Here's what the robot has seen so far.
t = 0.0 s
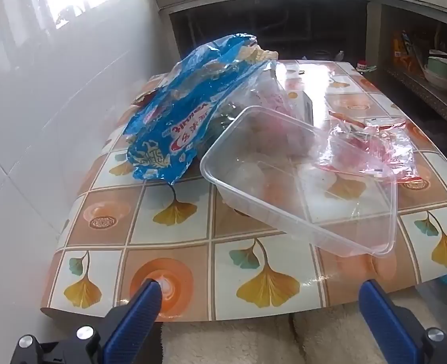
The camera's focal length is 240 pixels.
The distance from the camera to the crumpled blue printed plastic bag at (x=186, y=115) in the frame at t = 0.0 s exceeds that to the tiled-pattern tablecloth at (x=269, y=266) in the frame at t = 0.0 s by 8 cm.
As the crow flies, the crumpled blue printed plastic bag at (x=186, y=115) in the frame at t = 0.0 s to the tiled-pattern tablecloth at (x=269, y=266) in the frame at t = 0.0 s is 19 cm.
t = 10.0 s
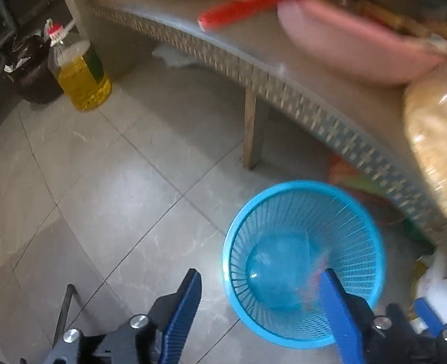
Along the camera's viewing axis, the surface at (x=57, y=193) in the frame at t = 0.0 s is 31 cm out.
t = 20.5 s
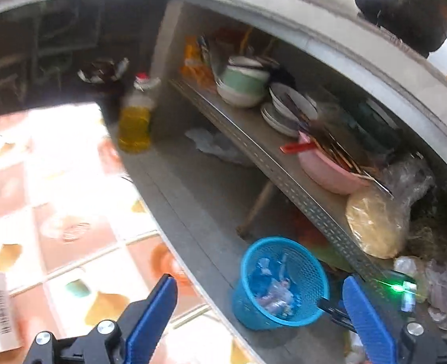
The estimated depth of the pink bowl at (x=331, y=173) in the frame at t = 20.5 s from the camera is 56 cm.
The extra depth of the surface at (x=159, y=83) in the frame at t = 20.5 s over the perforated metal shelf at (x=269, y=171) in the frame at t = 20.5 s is 25 cm.
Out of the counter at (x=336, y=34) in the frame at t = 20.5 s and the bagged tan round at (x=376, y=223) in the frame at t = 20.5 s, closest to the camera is the counter.
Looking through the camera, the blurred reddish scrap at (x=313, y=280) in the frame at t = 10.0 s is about 44 cm away.
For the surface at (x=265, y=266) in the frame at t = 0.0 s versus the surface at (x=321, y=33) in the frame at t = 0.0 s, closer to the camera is the surface at (x=265, y=266) in the frame at t = 0.0 s.
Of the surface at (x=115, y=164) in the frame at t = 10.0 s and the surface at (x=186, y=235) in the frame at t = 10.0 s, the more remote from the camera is the surface at (x=115, y=164) in the frame at t = 10.0 s.
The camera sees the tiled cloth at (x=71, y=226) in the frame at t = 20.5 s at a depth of 23 cm.
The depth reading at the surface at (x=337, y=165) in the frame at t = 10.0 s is 48 cm.
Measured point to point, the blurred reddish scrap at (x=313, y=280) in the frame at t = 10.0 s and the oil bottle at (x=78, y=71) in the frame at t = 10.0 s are 88 cm apart.
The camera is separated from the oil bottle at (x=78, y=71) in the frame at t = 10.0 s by 63 cm.
